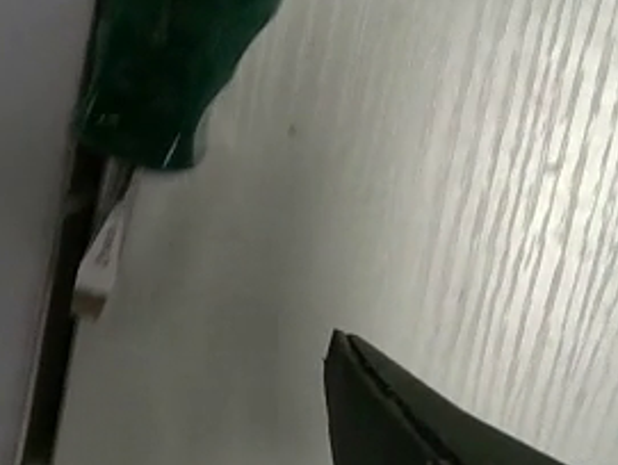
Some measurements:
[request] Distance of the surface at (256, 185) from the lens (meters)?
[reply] about 0.183 meters
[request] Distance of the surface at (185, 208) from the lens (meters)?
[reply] about 0.184 meters
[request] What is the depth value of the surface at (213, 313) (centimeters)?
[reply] about 18.7 centimeters
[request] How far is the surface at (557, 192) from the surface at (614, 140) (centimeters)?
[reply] about 1.4 centimeters
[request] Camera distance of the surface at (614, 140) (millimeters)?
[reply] about 181 millimeters
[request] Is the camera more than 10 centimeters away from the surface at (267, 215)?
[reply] yes
